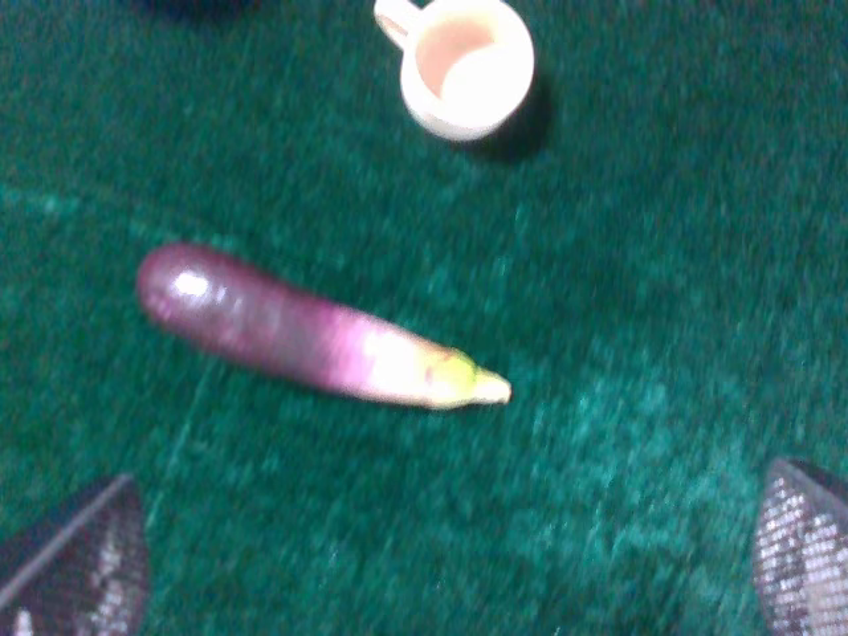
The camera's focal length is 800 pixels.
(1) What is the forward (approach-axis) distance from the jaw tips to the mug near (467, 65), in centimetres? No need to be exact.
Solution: about 31 cm
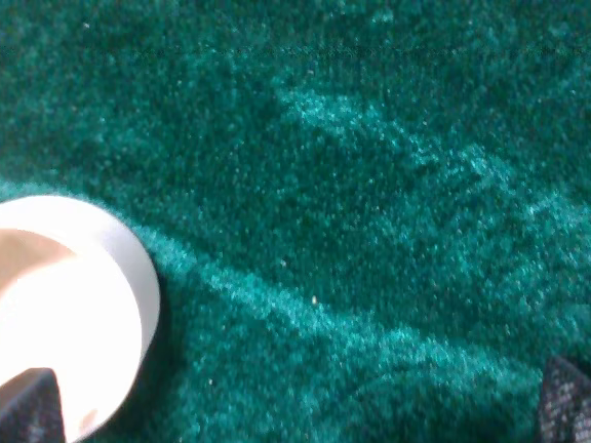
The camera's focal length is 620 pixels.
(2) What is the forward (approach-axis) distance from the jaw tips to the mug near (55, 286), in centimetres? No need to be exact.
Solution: about 5 cm
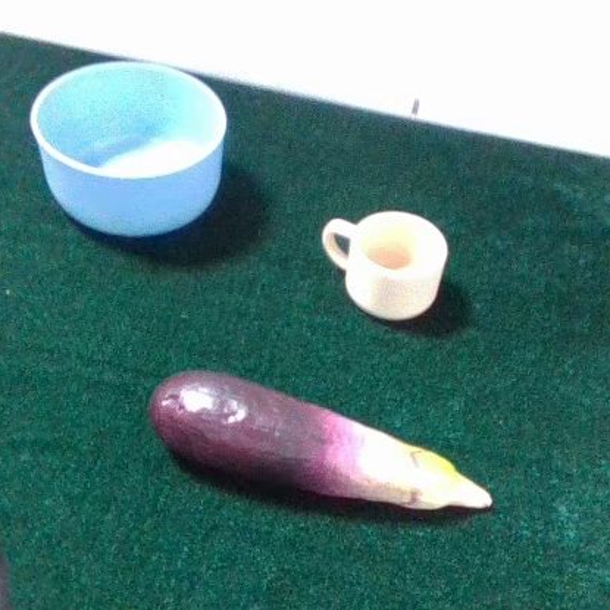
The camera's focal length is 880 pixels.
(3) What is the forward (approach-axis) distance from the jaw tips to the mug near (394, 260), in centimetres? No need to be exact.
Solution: about 42 cm
